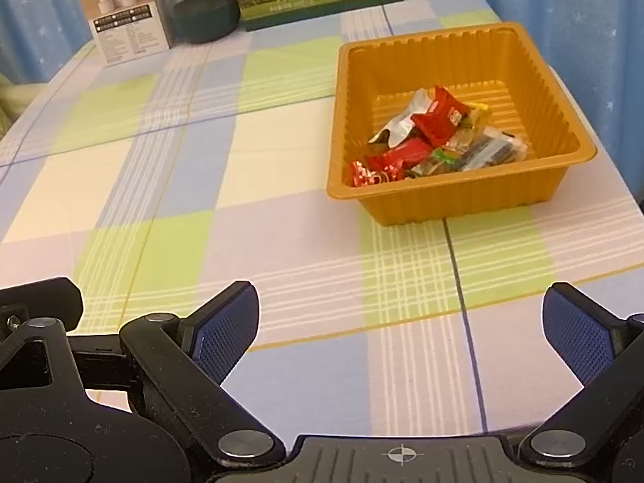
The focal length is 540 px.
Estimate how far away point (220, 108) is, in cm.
66.5
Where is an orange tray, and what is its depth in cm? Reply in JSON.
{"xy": [491, 63], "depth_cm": 62.0}
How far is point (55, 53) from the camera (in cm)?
133.6
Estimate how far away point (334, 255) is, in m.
0.446
